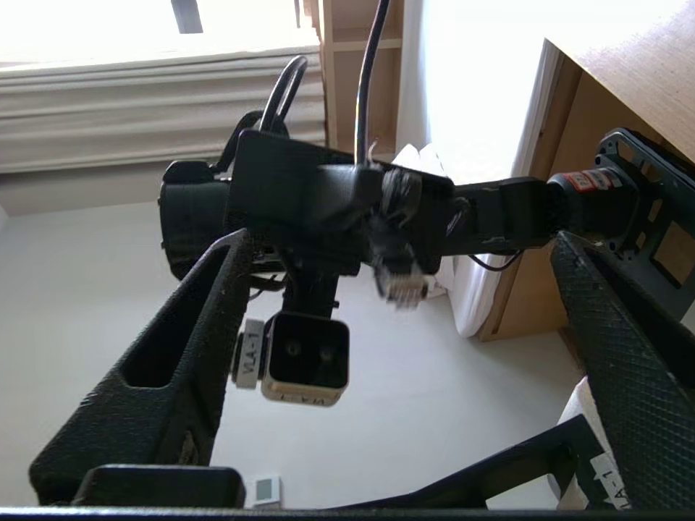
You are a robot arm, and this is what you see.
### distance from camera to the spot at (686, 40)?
35.8 centimetres.

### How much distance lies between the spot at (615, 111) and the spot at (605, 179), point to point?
79.8 centimetres.

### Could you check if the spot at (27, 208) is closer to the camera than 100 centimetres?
Nope.

